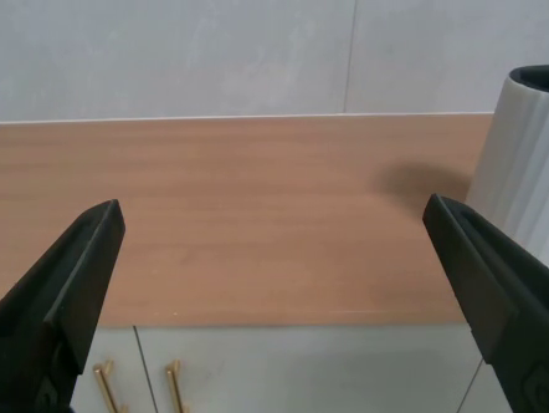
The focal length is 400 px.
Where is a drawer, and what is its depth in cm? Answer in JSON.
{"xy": [312, 380], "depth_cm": 44.6}
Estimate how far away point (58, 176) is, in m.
0.628
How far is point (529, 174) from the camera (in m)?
0.355
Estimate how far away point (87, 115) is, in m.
0.850
